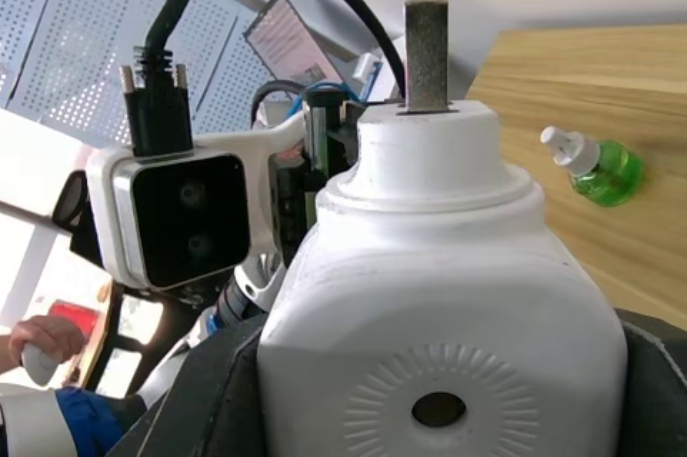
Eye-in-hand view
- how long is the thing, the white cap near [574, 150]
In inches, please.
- 1.8 inches
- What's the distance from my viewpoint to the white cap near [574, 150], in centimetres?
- 38.9 centimetres
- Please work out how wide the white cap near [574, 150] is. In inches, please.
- 1.0 inches
